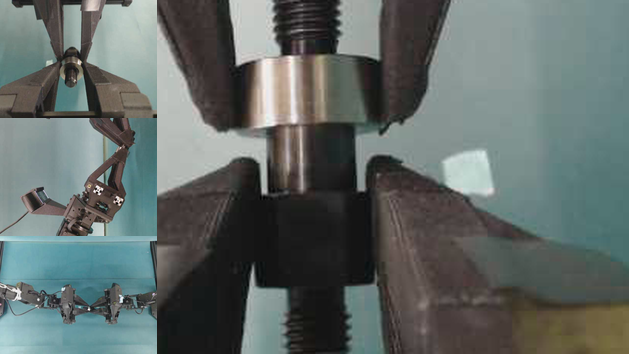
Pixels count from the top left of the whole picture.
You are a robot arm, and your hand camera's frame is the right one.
Given the spot at (x=610, y=99) and the washer at pixel (x=308, y=94), return the one farther from the camera. spot at (x=610, y=99)
depth from camera for the dark shaft at pixel (x=314, y=239)
Measure in centimeters. Just the number. 15.4
i need the depth for the spot at (x=373, y=151)
Measure in centimeters. Just the number. 25.8
